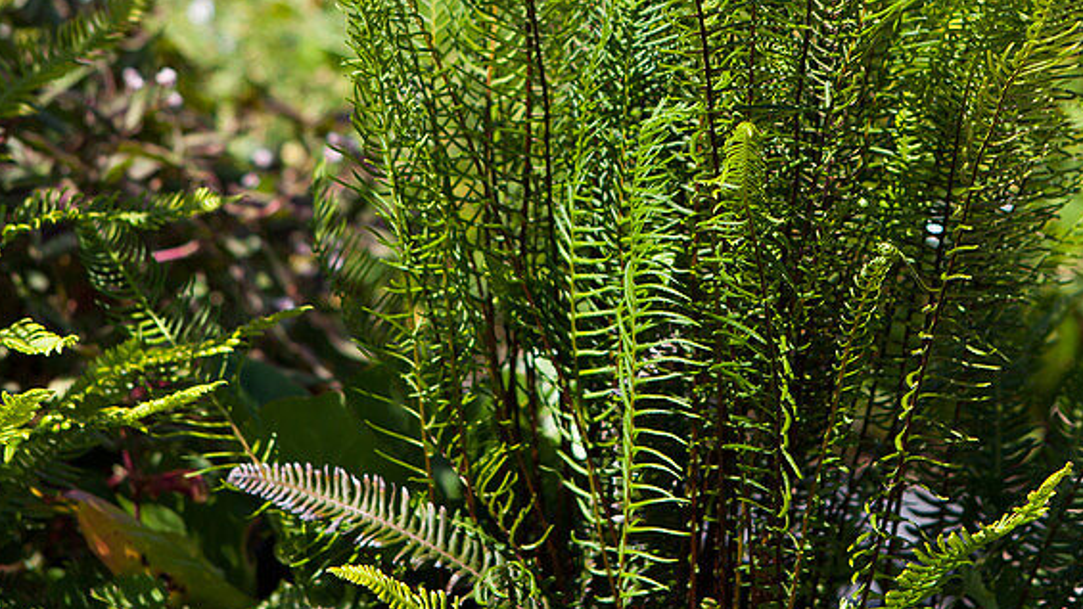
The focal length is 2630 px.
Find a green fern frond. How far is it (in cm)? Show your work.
Pixel: (367, 514)
Edges: (232, 470), (497, 560)
Size in pixels = sqrt((497 - 232)^2 + (560 - 470)^2) = 280 px
Actual size ≈ 13.7 cm
Distance from the camera = focal length * actual size / size in pixels = 2630 * 13.7 / 280 = 128.7 cm
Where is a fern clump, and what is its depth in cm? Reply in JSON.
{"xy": [710, 188], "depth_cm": 123.0}
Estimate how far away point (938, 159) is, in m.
1.267
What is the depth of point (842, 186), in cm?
125.8
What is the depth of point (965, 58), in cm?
127.2
